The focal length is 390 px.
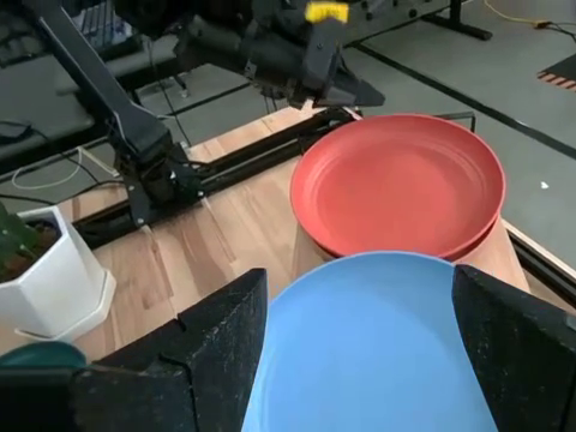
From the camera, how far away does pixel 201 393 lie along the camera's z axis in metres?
0.065

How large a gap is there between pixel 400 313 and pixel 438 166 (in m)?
0.178

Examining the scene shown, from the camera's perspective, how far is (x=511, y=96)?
2.178m

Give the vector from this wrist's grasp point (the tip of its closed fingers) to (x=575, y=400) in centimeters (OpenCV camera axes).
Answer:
(2.4, 1.0, -5.2)

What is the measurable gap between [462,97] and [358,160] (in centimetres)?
222.3

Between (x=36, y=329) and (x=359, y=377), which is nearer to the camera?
(x=359, y=377)

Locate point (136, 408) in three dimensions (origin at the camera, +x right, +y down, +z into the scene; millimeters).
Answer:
(-18, 23, 47)

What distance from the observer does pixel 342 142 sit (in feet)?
1.333

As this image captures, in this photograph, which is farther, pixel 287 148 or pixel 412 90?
pixel 412 90

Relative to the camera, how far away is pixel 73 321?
54.0 cm

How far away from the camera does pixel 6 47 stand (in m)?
2.873

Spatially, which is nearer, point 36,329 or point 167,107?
point 36,329

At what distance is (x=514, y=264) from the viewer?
0.308 metres

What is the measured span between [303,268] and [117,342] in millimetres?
323

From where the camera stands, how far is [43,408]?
0.126 feet

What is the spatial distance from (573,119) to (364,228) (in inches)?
85.76

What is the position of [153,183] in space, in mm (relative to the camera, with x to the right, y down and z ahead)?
(-222, -55, 667)

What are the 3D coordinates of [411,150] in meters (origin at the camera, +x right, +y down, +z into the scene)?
(0.132, -0.070, 0.403)

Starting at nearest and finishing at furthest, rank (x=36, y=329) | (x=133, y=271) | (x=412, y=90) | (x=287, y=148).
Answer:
(x=36, y=329)
(x=133, y=271)
(x=287, y=148)
(x=412, y=90)

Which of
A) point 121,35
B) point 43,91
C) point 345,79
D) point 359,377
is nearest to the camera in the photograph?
point 359,377

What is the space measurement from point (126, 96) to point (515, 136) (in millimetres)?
1960

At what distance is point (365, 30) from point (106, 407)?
3.726 meters

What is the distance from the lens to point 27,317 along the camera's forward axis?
0.506 m

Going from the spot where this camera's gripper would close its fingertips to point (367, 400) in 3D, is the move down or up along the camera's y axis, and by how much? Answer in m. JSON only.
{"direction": "down", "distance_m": 0.106}

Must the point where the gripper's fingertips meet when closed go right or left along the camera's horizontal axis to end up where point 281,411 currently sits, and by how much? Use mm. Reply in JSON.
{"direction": "left", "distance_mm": 25}

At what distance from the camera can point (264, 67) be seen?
1.235 feet

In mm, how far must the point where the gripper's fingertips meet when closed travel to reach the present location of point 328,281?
197
